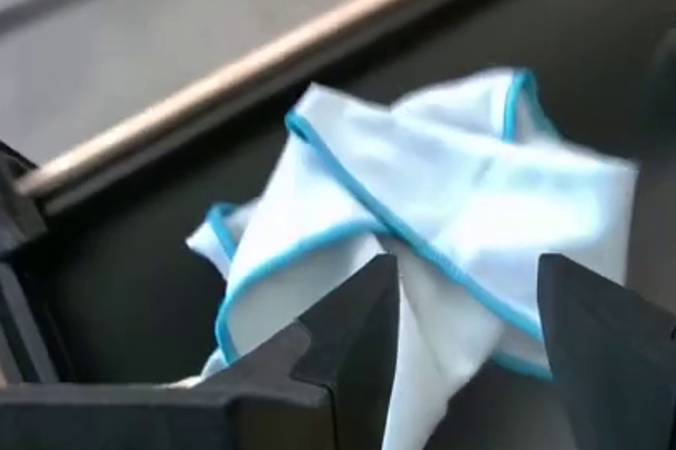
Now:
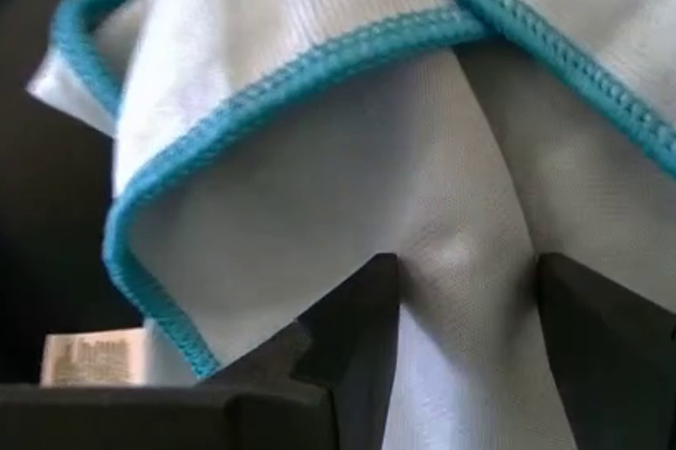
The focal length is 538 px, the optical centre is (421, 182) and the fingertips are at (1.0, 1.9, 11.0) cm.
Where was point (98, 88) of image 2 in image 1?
[226, 242]
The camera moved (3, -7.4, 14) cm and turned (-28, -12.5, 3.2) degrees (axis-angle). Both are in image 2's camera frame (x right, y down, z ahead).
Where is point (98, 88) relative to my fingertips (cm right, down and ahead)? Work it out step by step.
Match in image 1: (226, 242)
Lens distortion: small
Without the rotation = (226, 242) rotated by (28, 12.5, -3.2) degrees = (341, -20)
Parallax in x = 341 - 98 = 243 px
Pixels from centre = 341 - 421 = -80 px
Depth = (focal length * move right - pixels from centre * move ahead) / parallax = (538 * 3 - (-80) * 14) / 243 = (1614 - (-1120)) / 243 = 2734 / 243 = 11.3 cm
Right of the camera = (x - centre x) * depth / focal length = (98 - 421) * 11.3 / 538 = -6.8 cm
Down from the camera = (y - centre y) * depth / focal length = (88 - 182) * 11.3 / 538 = -2.0 cm
From the fingertips = (right, down, depth) - fingertips = (-6.8, -2.0, 11.3) - (1.0, 1.9, 11.0) = (-7.8, -3.9, 0.3) cm
Between the fingers? no
